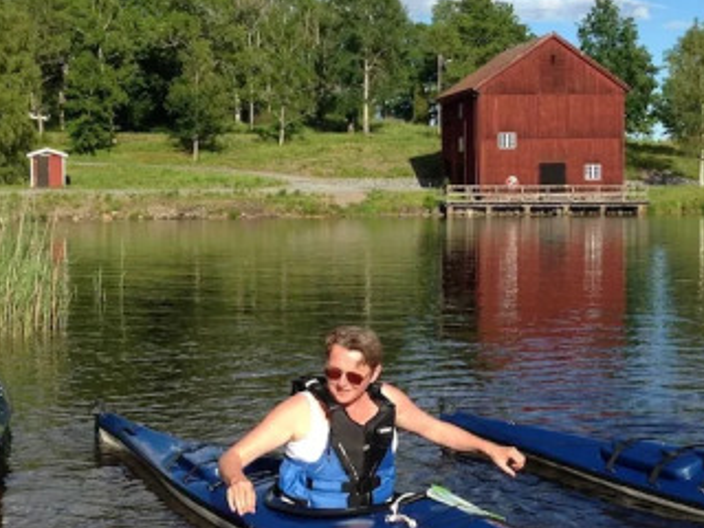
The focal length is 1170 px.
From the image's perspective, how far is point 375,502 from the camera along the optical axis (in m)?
7.57

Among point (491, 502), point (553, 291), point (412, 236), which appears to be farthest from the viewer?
point (412, 236)

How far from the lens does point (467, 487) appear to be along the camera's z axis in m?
10.3

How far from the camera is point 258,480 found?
8.55 metres

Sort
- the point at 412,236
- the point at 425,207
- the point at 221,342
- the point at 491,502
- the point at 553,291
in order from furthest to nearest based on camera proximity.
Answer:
the point at 425,207 → the point at 412,236 → the point at 553,291 → the point at 221,342 → the point at 491,502

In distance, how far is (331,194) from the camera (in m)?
58.2

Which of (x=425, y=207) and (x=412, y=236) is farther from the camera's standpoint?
(x=425, y=207)

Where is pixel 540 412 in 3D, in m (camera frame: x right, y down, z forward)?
(2.16, 1.70, 13.40)

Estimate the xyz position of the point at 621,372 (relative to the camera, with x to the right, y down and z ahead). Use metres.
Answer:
(3.67, 1.48, 15.86)

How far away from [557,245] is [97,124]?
153 feet

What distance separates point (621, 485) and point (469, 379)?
241 inches

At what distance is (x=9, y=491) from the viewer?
33.5 feet

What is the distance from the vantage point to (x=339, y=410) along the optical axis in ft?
23.8

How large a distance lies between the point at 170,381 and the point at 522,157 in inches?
1959

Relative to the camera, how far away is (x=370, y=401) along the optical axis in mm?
7295

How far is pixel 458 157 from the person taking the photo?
223 feet

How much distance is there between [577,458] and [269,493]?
125 inches

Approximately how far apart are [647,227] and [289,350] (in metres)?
33.5

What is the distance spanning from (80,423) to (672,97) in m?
68.0

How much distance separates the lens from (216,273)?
29.7m

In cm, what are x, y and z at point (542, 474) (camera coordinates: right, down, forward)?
(171, 188, 1048)

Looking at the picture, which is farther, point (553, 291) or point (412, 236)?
point (412, 236)
